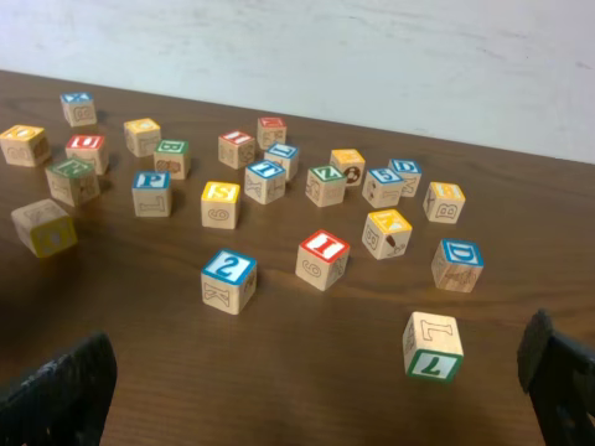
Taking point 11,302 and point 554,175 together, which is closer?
point 11,302

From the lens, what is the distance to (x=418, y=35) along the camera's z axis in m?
0.515

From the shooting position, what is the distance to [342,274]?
1.093 feet

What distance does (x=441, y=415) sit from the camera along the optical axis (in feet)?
0.796

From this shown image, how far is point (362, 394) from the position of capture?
0.250 m

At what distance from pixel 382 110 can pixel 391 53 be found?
0.080 m

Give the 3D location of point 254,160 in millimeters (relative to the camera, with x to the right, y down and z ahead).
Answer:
(-50, -74, 477)

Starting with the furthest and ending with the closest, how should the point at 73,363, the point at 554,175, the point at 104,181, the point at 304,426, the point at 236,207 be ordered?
the point at 554,175 > the point at 104,181 > the point at 236,207 > the point at 304,426 > the point at 73,363

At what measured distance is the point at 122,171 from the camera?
0.426 m

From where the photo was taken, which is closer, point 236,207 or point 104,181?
point 236,207

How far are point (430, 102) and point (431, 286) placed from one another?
0.331 metres

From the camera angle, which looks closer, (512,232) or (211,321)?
(211,321)

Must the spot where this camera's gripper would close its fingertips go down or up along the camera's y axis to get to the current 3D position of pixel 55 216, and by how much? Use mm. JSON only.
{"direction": "up", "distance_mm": 40}

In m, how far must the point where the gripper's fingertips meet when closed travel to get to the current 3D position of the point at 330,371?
0.178

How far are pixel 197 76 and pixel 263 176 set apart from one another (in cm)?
28.1

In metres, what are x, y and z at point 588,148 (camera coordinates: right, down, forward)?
(0.429, -0.111, 0.571)

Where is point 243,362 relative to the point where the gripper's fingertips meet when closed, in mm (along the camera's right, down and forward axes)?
(-38, 55, 165)

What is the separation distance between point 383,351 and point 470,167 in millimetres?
342

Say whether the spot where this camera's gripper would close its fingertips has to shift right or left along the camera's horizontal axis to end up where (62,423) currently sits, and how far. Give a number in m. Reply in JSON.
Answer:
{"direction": "left", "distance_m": 0.048}

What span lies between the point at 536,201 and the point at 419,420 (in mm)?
346

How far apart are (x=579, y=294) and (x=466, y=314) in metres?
0.120

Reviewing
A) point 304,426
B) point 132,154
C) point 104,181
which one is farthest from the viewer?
point 132,154

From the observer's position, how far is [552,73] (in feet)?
1.706

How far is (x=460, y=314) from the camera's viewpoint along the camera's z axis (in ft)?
1.025

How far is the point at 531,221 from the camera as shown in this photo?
435mm

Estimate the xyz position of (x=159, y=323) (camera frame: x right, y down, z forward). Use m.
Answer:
(-0.094, 0.069, 0.278)

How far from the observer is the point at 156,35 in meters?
0.559
